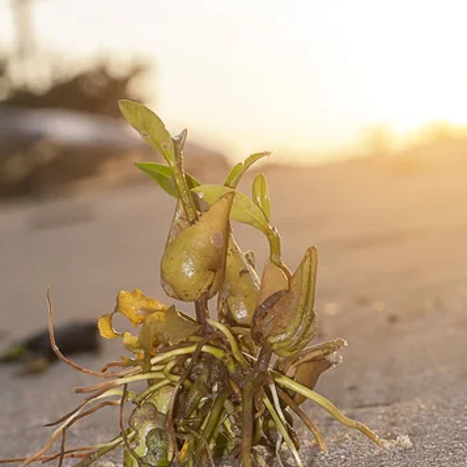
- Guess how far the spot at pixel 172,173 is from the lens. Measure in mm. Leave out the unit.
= 562
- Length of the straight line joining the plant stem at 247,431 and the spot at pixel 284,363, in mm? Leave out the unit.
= 32
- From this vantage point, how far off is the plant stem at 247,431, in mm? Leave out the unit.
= 565
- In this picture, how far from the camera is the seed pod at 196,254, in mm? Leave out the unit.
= 557
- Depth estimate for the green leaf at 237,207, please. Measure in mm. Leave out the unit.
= 564
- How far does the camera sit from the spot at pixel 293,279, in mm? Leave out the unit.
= 556
